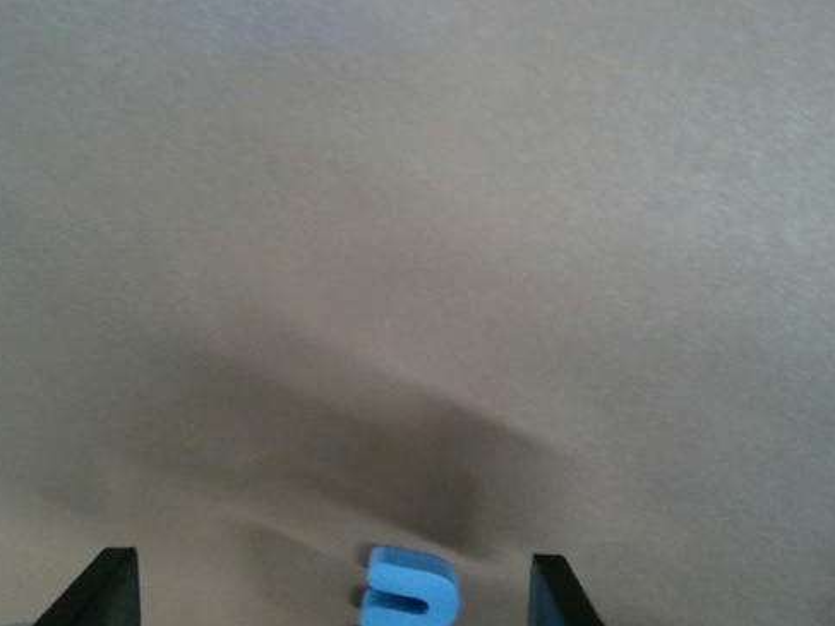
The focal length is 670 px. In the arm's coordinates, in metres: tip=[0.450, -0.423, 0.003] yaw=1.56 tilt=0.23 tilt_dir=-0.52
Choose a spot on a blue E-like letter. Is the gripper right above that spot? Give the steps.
Blue E-like letter: at (407, 613)
Where the gripper would land: (343, 555)
Gap right in the picture ≈ 0.017 m
Gap up in the picture ≈ -0.011 m
Picture right, in the arm's axes = (cos(yaw), sin(yaw)) = (cos(1.56), sin(1.56)) = (0.011, 1.000)
Picture up, in the arm's axes = (-sin(yaw), cos(yaw)) = (-1.000, 0.011)
Move = gap right × picture right + gap up × picture up = 0.017 × (0.011, 1.000) + (-0.011) × (-1.000, 0.011) = (0.011, 0.017) m
Target = tip + move = (0.450, -0.423) + (0.011, 0.017) = (0.461, -0.406) m
Distance to move = √(0.011² + 0.017²) = 0.02025 m
Lined up (within 0.02 m)? 0.02025 ≥ 0.02, so no
